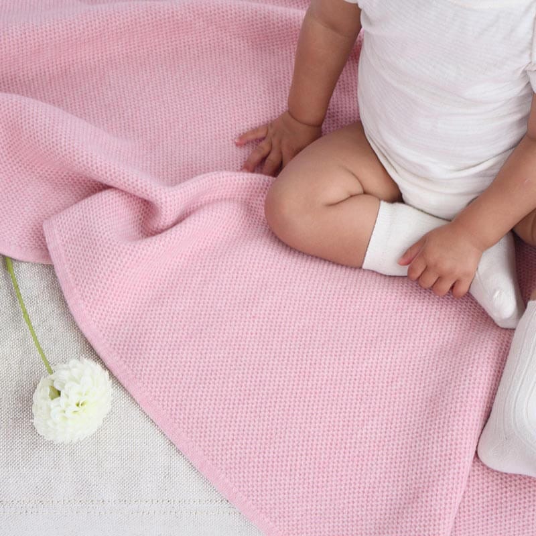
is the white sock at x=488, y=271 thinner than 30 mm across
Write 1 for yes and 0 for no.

0

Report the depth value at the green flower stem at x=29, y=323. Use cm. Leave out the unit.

82.6

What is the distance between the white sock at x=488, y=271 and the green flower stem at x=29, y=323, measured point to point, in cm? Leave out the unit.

33.4

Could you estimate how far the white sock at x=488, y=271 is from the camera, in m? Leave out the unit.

0.824

